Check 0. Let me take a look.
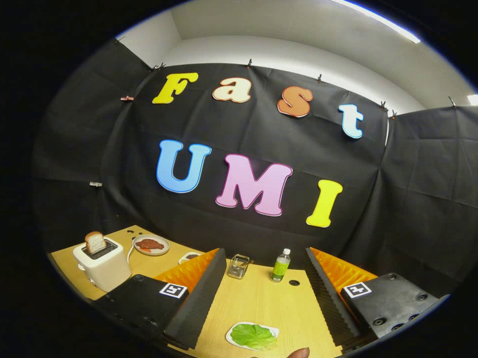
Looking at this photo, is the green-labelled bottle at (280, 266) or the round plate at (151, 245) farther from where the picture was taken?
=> the round plate
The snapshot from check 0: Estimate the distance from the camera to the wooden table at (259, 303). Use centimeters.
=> 43.6 cm
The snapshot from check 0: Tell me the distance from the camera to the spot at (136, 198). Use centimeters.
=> 90.6 cm
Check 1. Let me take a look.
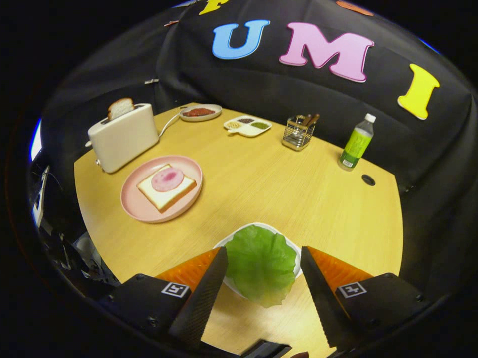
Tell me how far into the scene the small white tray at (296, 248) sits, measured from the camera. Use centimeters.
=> 24.8 cm
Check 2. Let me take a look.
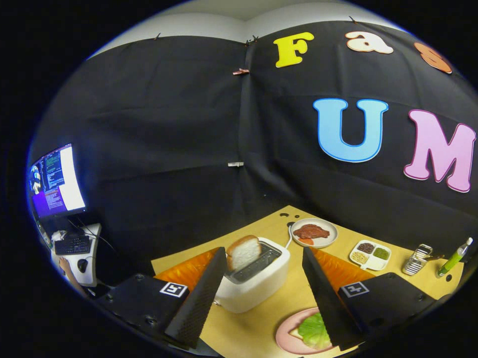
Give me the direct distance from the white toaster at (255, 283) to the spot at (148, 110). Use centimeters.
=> 92.4 cm
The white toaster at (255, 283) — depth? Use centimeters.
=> 24.5 cm
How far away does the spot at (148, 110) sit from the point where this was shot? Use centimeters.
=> 68.6 cm
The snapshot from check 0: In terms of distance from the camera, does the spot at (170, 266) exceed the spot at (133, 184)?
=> nope
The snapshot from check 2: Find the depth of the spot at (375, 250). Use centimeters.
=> 37.7 cm
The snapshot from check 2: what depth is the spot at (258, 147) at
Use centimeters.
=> 96.2 cm
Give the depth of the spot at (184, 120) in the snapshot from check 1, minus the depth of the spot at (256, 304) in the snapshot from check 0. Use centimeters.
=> 23.8 cm
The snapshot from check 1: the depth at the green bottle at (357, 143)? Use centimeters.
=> 37.2 cm
